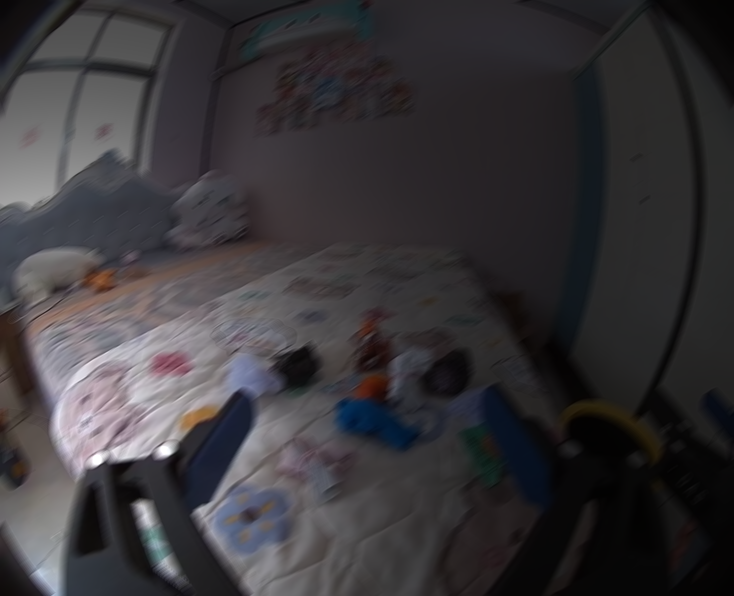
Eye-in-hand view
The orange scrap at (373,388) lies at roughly 394 mm from the camera.
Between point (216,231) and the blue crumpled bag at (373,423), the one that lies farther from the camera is point (216,231).
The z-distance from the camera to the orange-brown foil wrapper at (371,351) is 485 mm.
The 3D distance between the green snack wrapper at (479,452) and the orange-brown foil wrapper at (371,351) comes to 260 mm.
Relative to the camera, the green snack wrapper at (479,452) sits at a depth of 273 mm.
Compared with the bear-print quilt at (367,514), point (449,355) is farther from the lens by 230 mm.
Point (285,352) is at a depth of 527 mm.
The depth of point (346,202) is 1851 mm.
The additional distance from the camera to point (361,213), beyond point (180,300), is 1057 mm.
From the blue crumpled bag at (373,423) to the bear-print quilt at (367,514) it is 114 mm.
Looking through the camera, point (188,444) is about 68 mm away.
